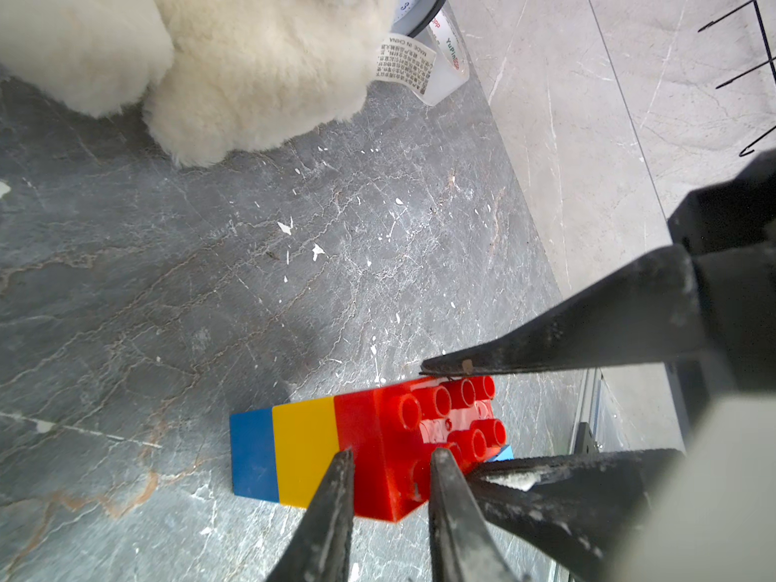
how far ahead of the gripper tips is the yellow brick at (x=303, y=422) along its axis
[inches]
0.9 inches
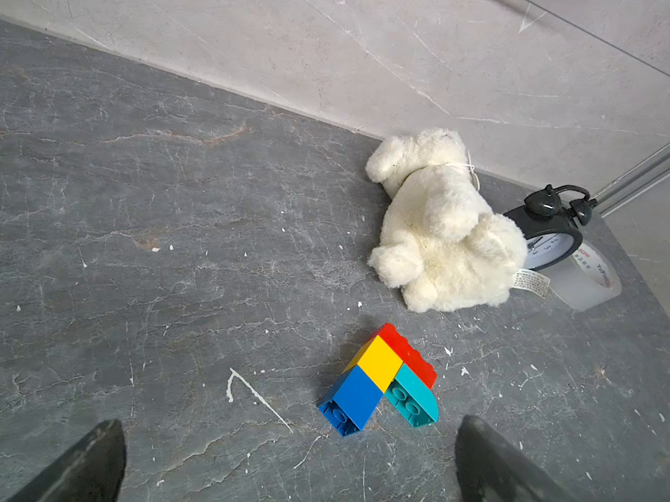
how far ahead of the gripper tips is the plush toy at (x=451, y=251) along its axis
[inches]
10.3 inches
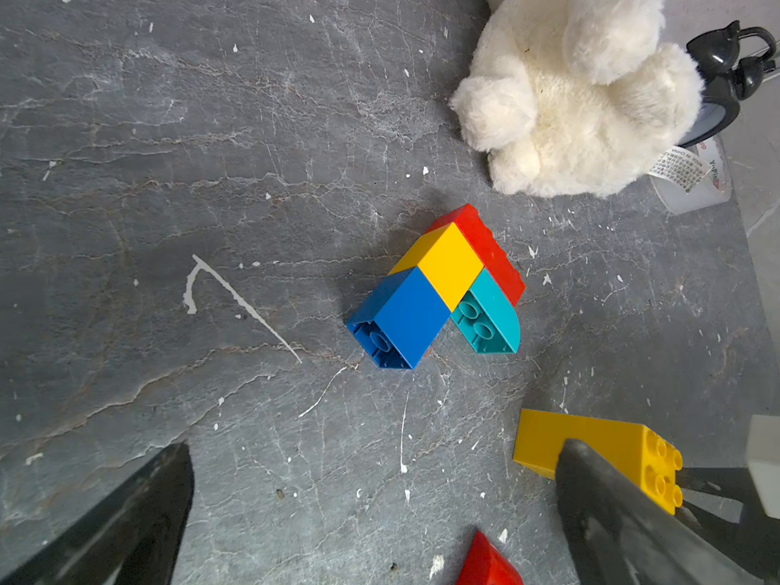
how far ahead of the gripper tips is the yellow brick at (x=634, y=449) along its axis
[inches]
2.6 inches
